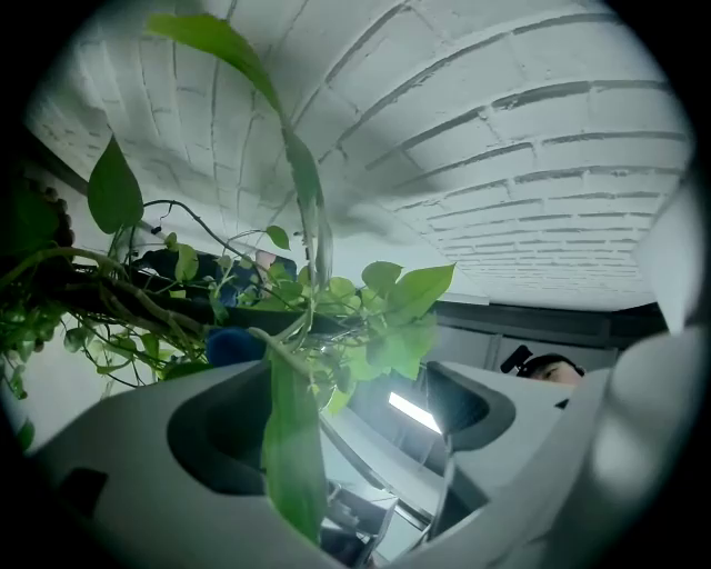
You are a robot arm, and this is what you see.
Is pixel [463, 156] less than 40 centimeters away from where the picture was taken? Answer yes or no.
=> Yes
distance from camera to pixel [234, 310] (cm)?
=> Somewhere near 35.8 centimeters.
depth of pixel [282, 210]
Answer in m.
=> Depth: 0.471 meters.
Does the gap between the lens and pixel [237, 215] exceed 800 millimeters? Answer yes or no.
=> No
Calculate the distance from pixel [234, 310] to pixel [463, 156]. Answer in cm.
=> Best guess: 54.7 centimeters.
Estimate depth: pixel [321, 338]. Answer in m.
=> That's 0.492 meters.
